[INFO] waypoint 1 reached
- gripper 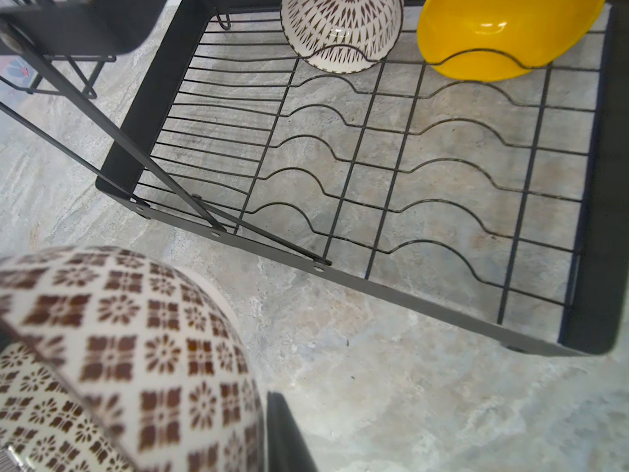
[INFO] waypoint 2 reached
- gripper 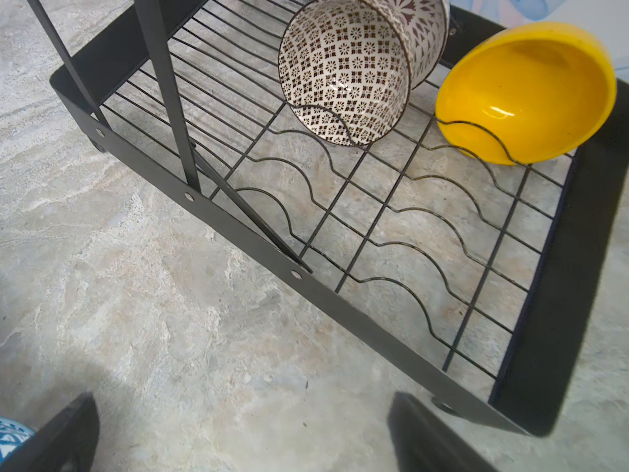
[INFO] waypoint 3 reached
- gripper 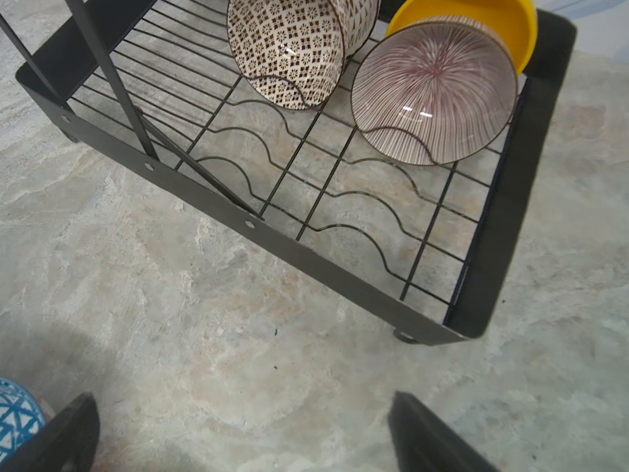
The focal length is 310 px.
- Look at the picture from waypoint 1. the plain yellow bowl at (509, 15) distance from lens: 29.4 cm.
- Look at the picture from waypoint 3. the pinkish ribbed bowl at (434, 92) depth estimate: 30.2 cm.
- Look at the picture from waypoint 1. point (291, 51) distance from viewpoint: 37.3 cm.
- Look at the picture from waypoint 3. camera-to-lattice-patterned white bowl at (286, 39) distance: 31.2 cm.
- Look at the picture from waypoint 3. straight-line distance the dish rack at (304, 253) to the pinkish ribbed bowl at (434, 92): 19.3 cm.
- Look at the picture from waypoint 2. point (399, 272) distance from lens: 28.7 cm.
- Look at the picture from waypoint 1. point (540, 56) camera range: 29.6 cm.
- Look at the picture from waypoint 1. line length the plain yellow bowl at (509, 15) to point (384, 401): 31.1 cm.
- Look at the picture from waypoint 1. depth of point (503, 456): 24.5 cm.
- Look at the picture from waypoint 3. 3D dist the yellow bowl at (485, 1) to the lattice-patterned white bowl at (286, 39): 16.5 cm.
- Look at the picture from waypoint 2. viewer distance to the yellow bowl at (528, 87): 30.7 cm.
